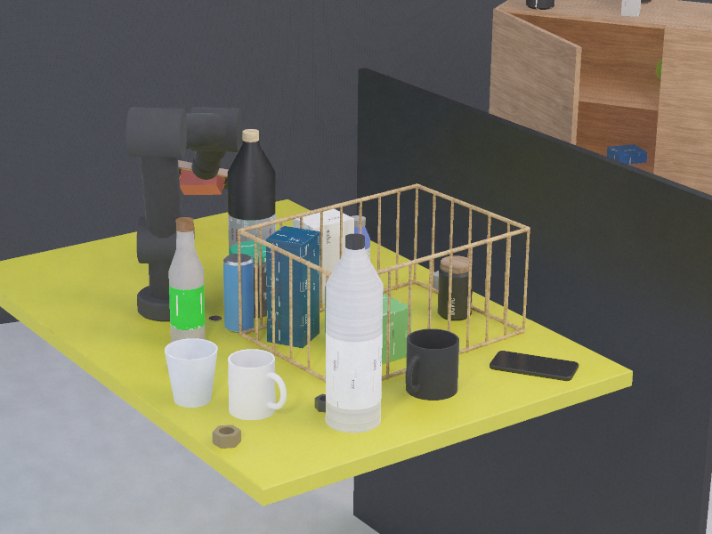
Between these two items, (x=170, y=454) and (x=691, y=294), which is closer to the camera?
(x=691, y=294)

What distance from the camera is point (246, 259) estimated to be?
119.01 inches

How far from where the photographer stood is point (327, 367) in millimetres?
2684

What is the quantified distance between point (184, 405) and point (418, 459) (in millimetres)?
1193

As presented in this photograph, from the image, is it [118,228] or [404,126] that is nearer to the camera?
[404,126]

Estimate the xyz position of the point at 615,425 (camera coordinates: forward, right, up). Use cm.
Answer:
(328.8, 49.5, -30.3)

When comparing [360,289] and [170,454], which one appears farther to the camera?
[170,454]

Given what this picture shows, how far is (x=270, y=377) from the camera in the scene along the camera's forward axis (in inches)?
106.79

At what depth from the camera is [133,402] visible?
2833 millimetres

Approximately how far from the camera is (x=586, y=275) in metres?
3.27

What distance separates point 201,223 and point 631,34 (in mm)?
1613

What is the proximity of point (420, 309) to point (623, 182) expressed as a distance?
17.15 inches

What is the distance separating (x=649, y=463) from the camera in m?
3.23

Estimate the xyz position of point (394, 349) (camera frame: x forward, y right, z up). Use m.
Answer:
(2.943, 0.066, -0.141)

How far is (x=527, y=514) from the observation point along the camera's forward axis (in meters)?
3.58

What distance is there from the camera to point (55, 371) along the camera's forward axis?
4.91m

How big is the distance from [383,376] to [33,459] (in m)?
1.79
